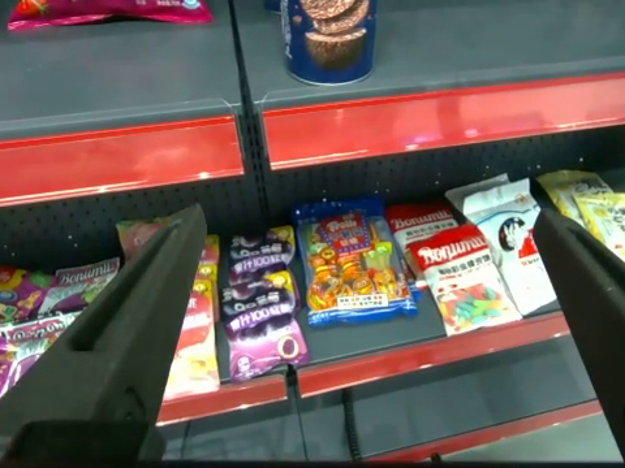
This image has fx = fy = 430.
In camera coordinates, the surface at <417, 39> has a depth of 14.2 inches.
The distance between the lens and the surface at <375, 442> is 37.0 inches.
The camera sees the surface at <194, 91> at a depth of 11.9 inches.
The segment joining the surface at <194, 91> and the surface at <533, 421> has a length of 42.1 inches.
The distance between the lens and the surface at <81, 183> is 11.3 inches.
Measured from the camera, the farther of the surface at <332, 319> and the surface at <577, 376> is the surface at <577, 376>.
